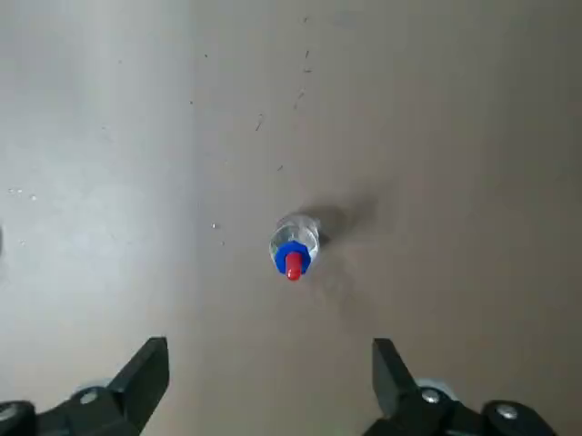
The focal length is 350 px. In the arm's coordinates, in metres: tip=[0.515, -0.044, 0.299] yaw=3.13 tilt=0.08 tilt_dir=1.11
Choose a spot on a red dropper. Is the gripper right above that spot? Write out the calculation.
Red dropper: pixel (294, 261)
Where the gripper would land: (293, 226)
Offset right in the picture ~ 0.003 m
Offset up in the picture ~ -0.021 m
Picture right, in the arm's axes = (cos(yaw), sin(yaw)) = (cos(3.13), sin(3.13)) = (-1.000, 0.012)
Picture up, in the arm's axes = (-sin(yaw), cos(yaw)) = (-0.012, -1.000)
Move = offset right * picture right + offset up * picture up = 0.003 * (-1.000, 0.012) + (-0.021) * (-0.012, -1.000) = (-0.003, 0.021) m
Goal = tip + move = (0.515, -0.044) + (-0.003, 0.021) = (0.512, -0.023) m
Length of the move = sqrt((-0.003)**2 + 0.021**2) = 0.021 m
Lined up (within 0.02 m)? 0.021 >= 0.02, so no
